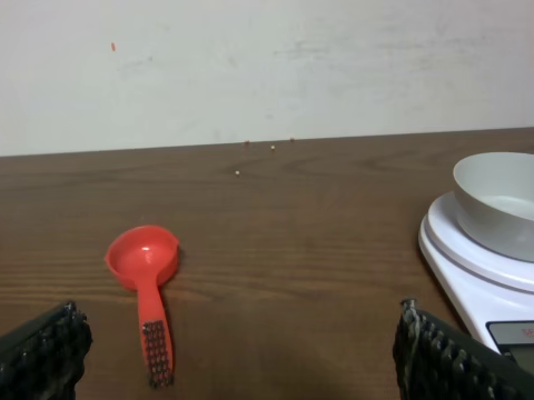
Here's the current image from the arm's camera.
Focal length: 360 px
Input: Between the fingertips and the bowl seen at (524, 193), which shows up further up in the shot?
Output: the bowl seen at (524, 193)
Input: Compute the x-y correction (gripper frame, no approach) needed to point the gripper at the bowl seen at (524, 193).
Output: right by 0.263 m, down by 0.070 m
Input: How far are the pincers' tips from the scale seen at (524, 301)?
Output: approximately 0.272 m
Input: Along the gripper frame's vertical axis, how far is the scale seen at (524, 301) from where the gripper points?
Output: down by 0.112 m
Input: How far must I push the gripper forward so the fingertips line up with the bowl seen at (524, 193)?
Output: approximately 0.235 m
